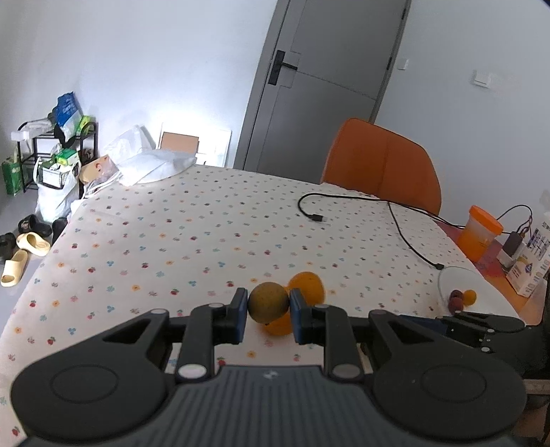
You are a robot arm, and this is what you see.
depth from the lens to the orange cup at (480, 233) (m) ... 0.460
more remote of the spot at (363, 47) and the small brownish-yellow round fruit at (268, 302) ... spot at (363, 47)
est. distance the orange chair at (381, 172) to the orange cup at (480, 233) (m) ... 0.415
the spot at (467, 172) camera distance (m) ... 0.948
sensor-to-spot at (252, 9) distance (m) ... 1.199
